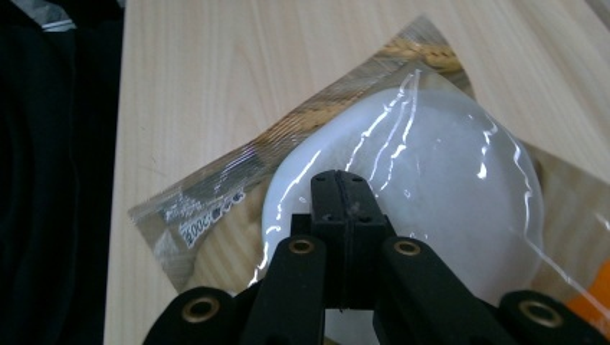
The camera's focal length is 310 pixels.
Q: depth of point (28,315)
Give it in millimetres. Roughly is fine. Write numbers in words.
A: One hundred ninety-two millimetres.
Q: Tell me how far it is between point (28,315) and point (351,53). Give it in millimetres. Roughly is fine. Write numbers in words.
A: Two hundred forty-eight millimetres.
Q: Tell me how far it is between point (436,167) and point (193,82). Give it in millimetres. Roughly is fine. Write numbers in words.
A: One hundred thirty millimetres.
Q: What's the distance from my viewpoint to point (351,53) in millimetres? Roughly is fine. Write numbers in words.
A: One hundred sixty-four millimetres.
Q: Estimate depth: point (193,53). Give it in millimetres. Roughly is fine. Write numbers in words.
A: One hundred seventy-six millimetres.
Q: Please tell me the depth of point (436,167) as seen from the camera. Give it in millimetres. Roughly is fine. Write numbers in words.
A: One hundred fifteen millimetres.
Q: the depth at point (193,82) in millimetres? Roughly is fine. Write numbers in words.
A: One hundred sixty-nine millimetres.
